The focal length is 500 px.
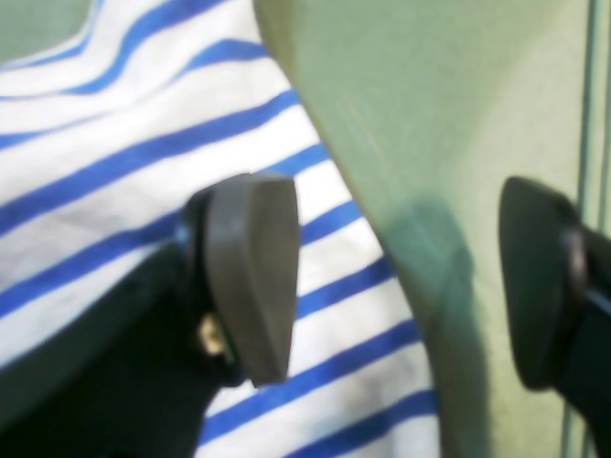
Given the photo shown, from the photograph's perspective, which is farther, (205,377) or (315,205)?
(315,205)

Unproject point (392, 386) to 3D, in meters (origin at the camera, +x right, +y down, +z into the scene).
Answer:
(0.022, 0.040, 0.125)

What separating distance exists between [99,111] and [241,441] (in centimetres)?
9.0

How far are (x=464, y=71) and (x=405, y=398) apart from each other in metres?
0.091

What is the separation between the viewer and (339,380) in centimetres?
12.7

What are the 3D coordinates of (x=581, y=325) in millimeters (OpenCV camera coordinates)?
(44, 16, 74)

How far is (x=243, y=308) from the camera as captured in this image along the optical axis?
0.086 metres

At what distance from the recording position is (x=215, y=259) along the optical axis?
83 mm

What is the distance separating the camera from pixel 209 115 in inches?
5.35

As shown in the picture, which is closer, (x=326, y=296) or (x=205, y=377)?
(x=205, y=377)

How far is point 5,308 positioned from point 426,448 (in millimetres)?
111

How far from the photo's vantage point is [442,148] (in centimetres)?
13.6

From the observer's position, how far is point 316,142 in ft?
0.458

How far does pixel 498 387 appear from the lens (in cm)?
12.2

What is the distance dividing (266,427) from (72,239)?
6.7 cm

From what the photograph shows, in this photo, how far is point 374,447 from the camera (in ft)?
0.404

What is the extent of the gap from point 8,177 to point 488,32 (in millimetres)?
129

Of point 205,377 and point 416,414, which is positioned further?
point 416,414

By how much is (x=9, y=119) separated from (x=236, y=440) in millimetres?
97

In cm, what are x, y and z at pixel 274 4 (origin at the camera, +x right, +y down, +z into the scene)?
(-0.8, -6.5, 15.3)

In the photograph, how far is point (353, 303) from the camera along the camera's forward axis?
0.130m
